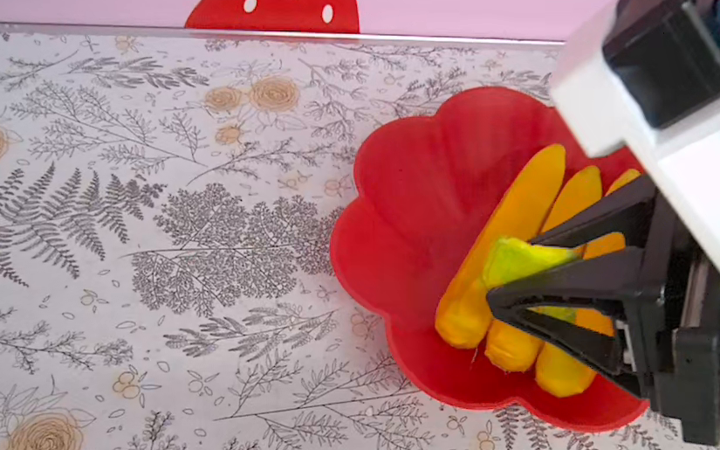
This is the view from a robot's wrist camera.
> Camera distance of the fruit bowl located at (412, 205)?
About 42 centimetres.
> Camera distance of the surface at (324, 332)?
About 38 centimetres.
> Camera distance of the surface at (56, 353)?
About 38 centimetres.
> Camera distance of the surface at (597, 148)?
About 18 centimetres.
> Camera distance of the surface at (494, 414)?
About 34 centimetres.
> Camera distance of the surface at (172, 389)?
About 36 centimetres.
